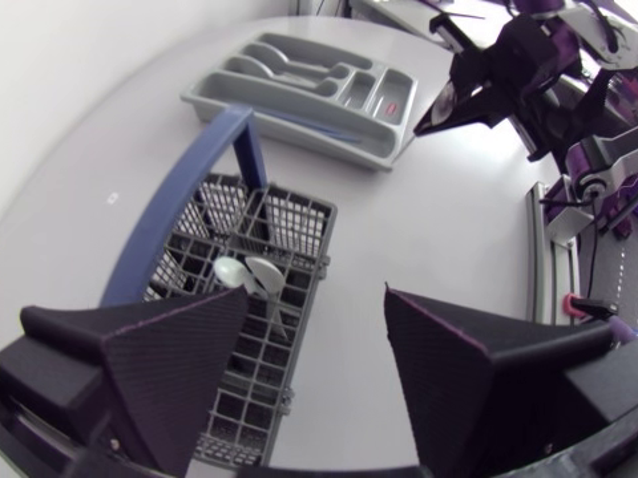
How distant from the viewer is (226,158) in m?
0.42

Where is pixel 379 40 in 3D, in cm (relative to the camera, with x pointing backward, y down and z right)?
(-67.3, -53.4, 16.0)

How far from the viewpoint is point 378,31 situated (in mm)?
711

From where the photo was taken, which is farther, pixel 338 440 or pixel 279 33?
pixel 279 33

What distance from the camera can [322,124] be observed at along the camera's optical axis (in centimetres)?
46.4

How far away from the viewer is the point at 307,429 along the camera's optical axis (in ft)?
0.86

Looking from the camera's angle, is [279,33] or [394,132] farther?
[279,33]

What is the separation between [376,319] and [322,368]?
8.2cm

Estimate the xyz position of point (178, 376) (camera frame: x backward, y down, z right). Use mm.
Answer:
(-68, 37, -37)

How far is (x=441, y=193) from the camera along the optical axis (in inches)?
16.58

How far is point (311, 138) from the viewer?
39.7 cm

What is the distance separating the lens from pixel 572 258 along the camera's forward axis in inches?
13.17

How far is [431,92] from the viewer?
1.834 feet

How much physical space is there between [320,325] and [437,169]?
0.997 ft

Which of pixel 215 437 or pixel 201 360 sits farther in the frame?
pixel 215 437

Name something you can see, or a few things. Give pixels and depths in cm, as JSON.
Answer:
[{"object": "basket", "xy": [251, 227], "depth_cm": 23.6}, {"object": "organizer", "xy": [305, 80], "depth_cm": 52.5}]

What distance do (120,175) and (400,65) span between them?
633 millimetres

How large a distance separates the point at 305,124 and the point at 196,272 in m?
0.33
